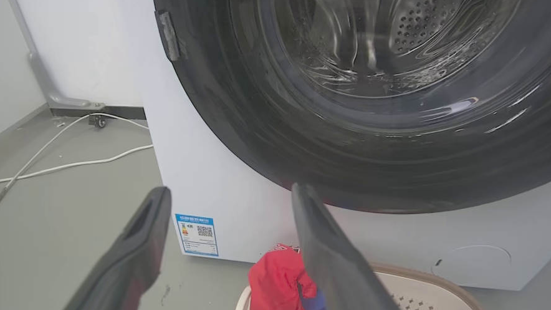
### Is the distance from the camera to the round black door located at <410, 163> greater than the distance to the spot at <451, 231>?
No.

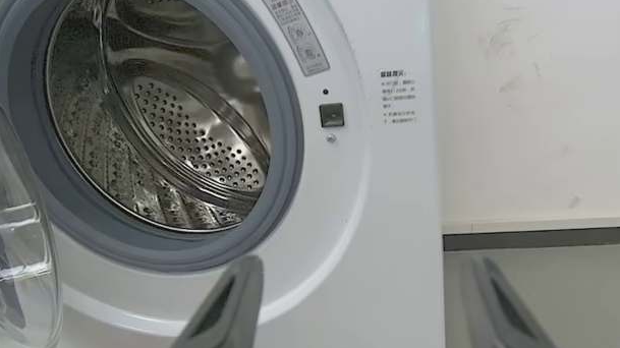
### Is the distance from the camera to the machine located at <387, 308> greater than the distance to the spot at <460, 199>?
No.

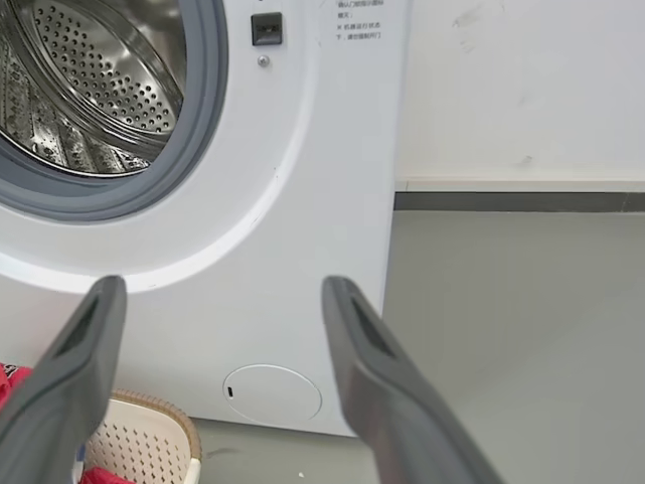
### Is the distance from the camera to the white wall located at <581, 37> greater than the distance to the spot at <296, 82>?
Yes.

